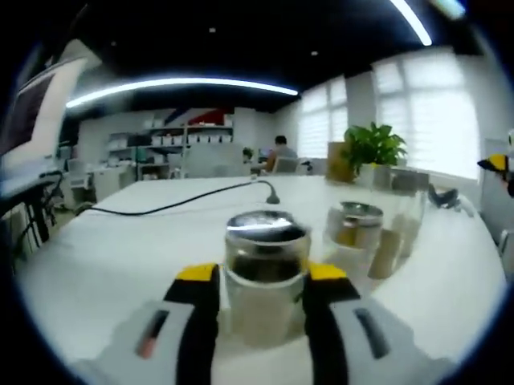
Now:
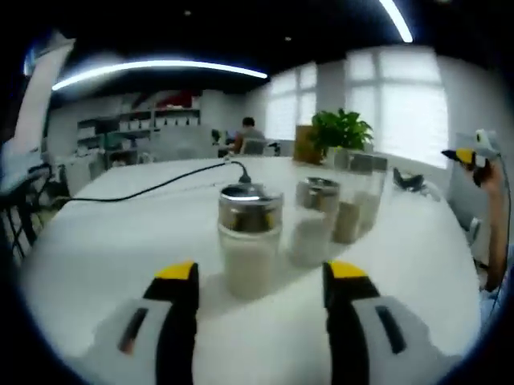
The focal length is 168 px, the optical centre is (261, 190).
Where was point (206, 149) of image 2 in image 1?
[238, 167]
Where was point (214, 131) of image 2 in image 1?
[245, 150]
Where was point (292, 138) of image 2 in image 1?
[325, 156]
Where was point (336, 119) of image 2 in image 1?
[368, 134]
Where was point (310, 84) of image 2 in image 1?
[340, 99]
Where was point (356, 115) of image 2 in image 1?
[389, 128]
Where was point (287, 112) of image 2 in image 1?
[319, 129]
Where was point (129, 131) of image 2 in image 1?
[162, 146]
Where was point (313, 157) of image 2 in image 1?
[347, 176]
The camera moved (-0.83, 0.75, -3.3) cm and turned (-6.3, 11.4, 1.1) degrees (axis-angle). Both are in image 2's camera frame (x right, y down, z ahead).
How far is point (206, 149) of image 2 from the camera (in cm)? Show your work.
In image 1: (238, 167)
Lens distortion: small
Corrected for the turn = (238, 167) rotated by (6.3, -11.4, -1.1) degrees = (201, 147)
Parallax in x = 201 - 206 = -5 px, too small to triangulate
Estimated depth ≈ 129.5 cm
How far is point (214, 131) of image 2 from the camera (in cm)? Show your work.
In image 1: (245, 150)
Lens distortion: small
Corrected for the turn = (245, 150) rotated by (6.3, -11.4, -1.1) degrees = (208, 128)
Parallax in x = 208 - 214 = -6 px, too small to triangulate
Estimated depth ≈ 298.8 cm
